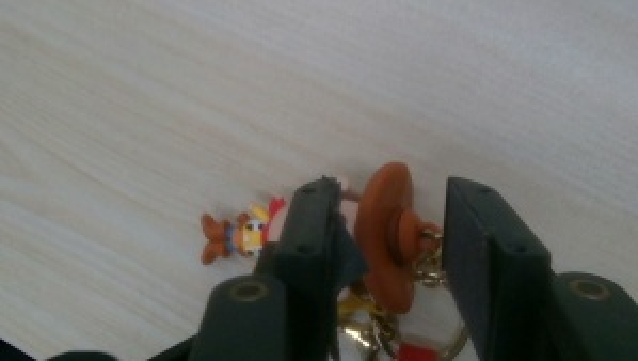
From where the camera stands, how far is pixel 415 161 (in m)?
0.144

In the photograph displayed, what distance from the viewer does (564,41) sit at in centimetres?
13.2

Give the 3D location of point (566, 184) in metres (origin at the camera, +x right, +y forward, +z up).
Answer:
(0.074, 0.134, -0.001)

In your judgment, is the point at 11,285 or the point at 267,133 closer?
the point at 267,133

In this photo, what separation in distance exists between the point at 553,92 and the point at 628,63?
2.2 cm

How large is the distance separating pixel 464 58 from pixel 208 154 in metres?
0.088

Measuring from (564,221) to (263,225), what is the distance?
0.093 m

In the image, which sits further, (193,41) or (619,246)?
(193,41)

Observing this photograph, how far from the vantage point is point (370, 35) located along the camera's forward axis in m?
0.144

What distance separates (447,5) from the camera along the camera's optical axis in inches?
5.44

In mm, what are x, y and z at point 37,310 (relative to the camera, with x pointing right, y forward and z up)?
(-103, 176, -48)

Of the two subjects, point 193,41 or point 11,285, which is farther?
point 11,285

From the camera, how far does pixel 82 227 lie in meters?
0.170

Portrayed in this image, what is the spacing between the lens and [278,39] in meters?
0.150

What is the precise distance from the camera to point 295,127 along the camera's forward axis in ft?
0.494

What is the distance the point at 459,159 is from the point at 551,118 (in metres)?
0.029

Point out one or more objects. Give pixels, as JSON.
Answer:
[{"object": "gold ring", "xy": [355, 349]}]

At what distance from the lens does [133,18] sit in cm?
16.0
